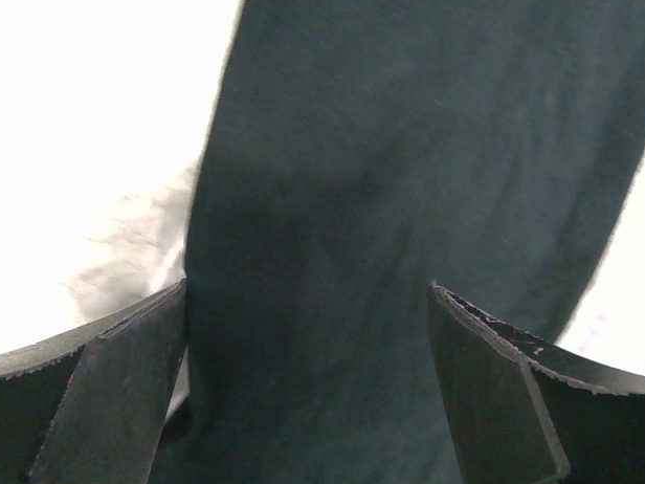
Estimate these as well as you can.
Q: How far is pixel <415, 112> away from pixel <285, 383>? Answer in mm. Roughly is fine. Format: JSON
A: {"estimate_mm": 125}
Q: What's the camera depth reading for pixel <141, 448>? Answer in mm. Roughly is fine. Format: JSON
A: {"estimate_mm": 110}
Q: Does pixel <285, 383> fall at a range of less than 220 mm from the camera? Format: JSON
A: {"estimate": true}
